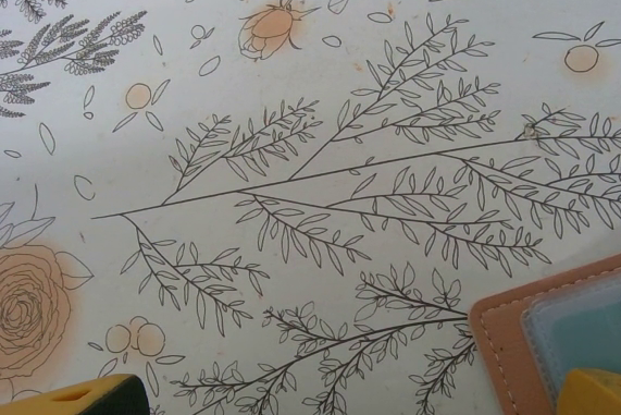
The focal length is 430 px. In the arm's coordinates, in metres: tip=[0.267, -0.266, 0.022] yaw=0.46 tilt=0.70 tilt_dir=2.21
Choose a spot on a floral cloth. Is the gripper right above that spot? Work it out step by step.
Floral cloth: pixel (326, 136)
Spot straight below the gripper: (361, 386)
Error right in the image ≈ -0.008 m
Error up in the image ≈ 0.069 m
Image right, in the arm's axes = (cos(yaw), sin(yaw)) = (cos(0.46), sin(0.46)) = (0.896, 0.444)
Image up, in the arm's axes = (-sin(yaw), cos(yaw)) = (-0.444, 0.896)
Move = error right × image right + error up × image up = -0.008 × (0.896, 0.444) + 0.069 × (-0.444, 0.896) = (-0.038, 0.058) m
New position = tip + move = (0.267, -0.266) + (-0.038, 0.058) = (0.229, -0.208) m
Length of the move = √((-0.038)² + 0.058²) = 0.069 m
Lined up (within 0.02 m)? 0.069 ≥ 0.02, so no
